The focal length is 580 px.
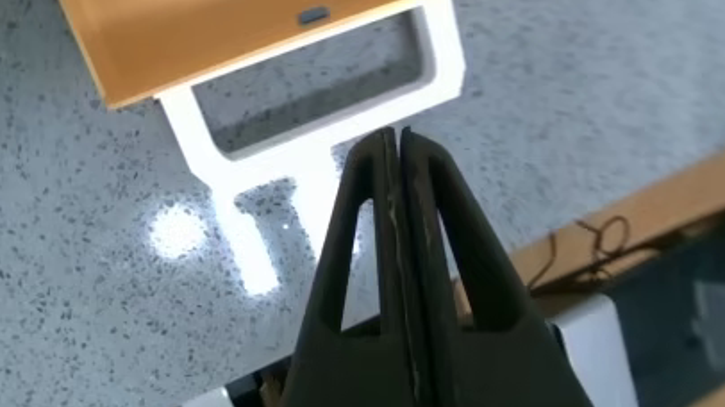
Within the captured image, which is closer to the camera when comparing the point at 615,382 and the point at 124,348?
the point at 124,348

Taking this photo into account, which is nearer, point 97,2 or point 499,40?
point 97,2

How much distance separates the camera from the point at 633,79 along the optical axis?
0.378 m

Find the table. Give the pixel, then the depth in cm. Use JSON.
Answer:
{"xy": [170, 231], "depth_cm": 29.8}

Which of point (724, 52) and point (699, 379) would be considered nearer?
point (724, 52)

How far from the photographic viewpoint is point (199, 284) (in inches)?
12.24

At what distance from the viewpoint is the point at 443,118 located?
0.336 metres

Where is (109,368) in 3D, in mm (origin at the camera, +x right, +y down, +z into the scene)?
(-134, 87, 306)

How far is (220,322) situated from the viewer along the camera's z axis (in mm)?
321

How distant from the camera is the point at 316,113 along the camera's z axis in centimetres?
30.9

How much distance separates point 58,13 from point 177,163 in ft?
0.287

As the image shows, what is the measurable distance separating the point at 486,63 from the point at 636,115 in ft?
0.406

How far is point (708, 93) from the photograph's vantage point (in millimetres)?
405

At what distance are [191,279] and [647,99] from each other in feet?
1.025

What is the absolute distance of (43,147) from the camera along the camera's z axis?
0.266 m

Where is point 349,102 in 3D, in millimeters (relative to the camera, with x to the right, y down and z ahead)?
(-7, -55, 313)

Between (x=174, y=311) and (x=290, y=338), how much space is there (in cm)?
6.9

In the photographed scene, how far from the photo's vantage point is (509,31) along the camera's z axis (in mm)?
336
